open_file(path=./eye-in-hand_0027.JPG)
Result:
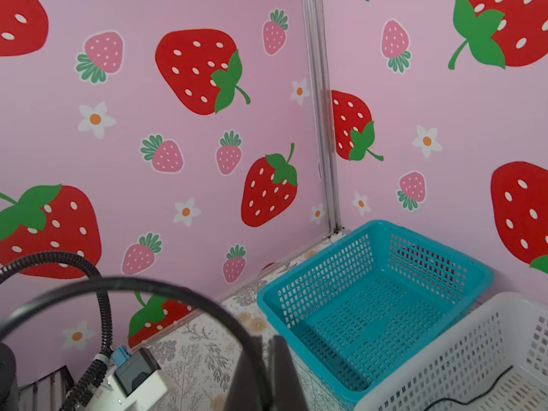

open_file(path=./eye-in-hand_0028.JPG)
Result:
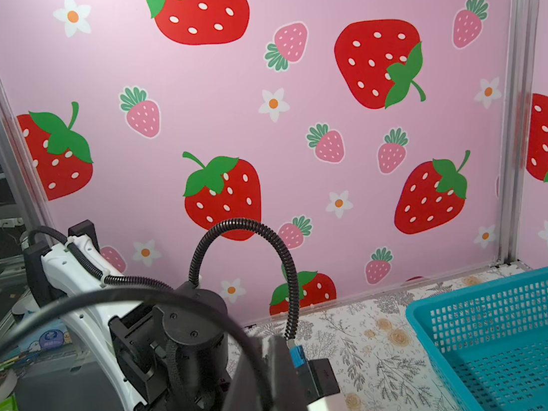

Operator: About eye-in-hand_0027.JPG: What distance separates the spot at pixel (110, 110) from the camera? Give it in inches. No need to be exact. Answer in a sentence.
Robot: That's 24 in.
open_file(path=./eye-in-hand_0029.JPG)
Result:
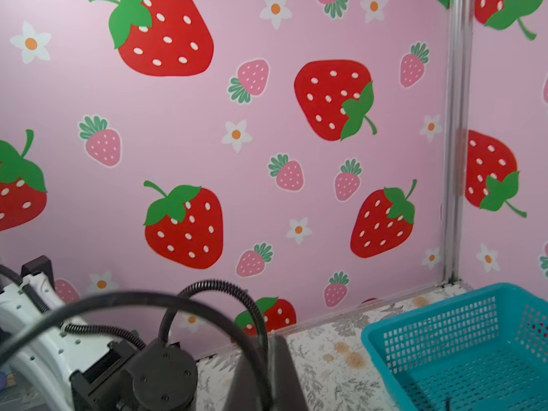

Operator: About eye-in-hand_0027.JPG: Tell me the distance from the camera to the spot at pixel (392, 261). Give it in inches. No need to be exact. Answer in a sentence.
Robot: It's about 30 in away.
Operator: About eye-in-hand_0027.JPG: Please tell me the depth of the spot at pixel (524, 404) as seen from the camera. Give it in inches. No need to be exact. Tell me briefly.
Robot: Around 20 in.
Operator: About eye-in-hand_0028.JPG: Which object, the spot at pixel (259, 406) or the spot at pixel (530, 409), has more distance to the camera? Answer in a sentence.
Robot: The spot at pixel (530, 409), it's more distant.
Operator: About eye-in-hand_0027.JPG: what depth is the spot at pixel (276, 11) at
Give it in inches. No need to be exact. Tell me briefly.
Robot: Approximately 28 in.
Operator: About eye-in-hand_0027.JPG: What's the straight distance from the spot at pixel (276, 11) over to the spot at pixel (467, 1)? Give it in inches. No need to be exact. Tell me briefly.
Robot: Approximately 15 in.
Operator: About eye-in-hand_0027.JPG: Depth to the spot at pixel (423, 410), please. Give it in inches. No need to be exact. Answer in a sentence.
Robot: I'd estimate 19 in.
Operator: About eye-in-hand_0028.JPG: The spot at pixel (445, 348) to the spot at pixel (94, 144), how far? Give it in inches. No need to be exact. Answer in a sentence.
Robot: It comes to 29 in.
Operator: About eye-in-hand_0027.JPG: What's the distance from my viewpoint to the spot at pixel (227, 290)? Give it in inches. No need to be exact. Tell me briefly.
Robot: About 35 in.
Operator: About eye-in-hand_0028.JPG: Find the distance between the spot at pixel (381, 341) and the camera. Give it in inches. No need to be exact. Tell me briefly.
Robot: About 27 in from the camera.
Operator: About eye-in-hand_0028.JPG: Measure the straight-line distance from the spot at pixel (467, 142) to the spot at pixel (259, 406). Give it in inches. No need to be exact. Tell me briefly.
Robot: Looks like 32 in.
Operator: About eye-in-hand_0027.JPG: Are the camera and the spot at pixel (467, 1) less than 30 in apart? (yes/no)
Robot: Yes.
